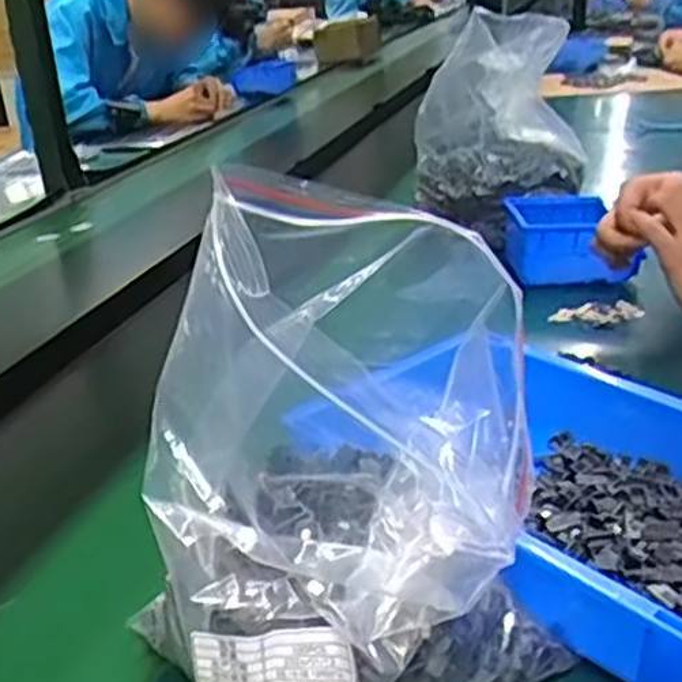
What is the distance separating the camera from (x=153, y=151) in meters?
1.813

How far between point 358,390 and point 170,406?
12.5 centimetres

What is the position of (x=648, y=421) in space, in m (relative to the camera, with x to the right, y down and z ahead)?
(0.219, 0.057, 0.634)

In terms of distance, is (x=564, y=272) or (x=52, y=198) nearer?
(x=564, y=272)

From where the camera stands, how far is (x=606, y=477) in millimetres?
608

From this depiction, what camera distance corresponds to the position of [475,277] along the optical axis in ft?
1.394

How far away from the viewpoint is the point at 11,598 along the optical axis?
0.559 meters

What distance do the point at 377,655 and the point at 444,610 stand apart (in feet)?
0.117

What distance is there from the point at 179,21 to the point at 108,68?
0.217 meters

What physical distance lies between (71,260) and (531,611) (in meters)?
1.201

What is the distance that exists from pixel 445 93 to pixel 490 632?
2.525 feet

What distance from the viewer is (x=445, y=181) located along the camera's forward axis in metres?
1.107

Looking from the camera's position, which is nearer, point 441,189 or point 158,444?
point 158,444

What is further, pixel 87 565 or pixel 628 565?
pixel 87 565

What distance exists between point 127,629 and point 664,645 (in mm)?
297

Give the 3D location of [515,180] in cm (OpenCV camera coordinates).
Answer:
(20.9, -19.2, 108.7)

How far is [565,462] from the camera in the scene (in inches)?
24.55

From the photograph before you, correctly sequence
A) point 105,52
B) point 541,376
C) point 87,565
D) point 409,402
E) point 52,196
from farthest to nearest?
point 105,52 > point 52,196 > point 541,376 > point 87,565 > point 409,402

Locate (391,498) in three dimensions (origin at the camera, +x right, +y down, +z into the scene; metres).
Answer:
(0.025, 0.077, 0.434)

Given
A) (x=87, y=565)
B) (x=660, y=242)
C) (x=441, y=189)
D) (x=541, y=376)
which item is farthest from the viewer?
(x=441, y=189)

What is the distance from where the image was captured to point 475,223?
3.653ft

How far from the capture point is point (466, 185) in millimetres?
1082

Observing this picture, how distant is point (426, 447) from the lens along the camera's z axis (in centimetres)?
46.0
